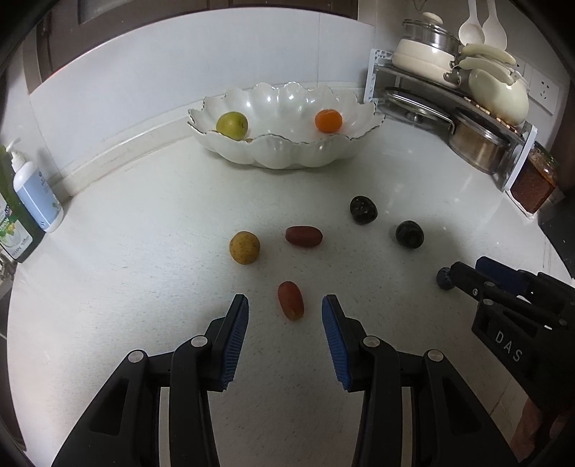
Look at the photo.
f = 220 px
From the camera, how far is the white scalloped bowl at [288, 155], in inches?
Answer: 8.5
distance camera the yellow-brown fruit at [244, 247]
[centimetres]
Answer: 17.5
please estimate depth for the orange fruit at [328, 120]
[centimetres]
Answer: 30.8
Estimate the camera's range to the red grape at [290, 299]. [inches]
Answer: 6.1
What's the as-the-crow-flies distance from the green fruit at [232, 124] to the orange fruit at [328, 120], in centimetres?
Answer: 15.0
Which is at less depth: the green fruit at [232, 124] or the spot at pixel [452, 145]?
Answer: green fruit at [232, 124]
